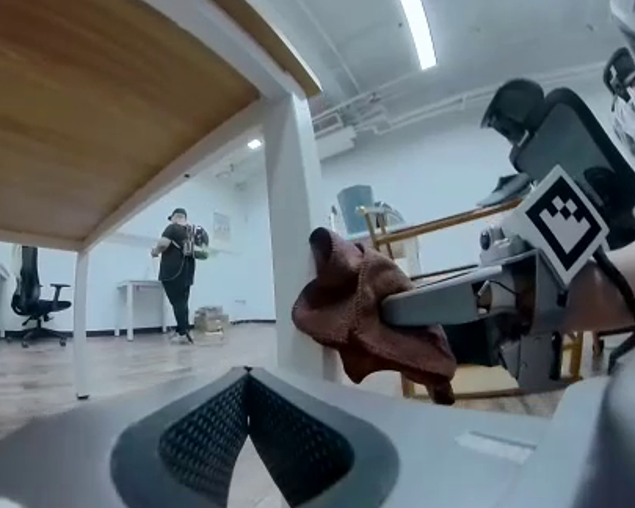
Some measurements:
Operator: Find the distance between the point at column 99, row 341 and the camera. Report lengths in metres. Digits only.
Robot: 1.79
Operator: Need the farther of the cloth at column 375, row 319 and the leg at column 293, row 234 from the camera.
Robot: leg
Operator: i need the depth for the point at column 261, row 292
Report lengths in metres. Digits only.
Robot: 4.50
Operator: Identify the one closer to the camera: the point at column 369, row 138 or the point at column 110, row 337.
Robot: point at column 110, row 337
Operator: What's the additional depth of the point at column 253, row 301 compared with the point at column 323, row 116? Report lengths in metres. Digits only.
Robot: 1.30
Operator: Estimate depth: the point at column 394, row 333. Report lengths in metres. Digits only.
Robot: 0.19
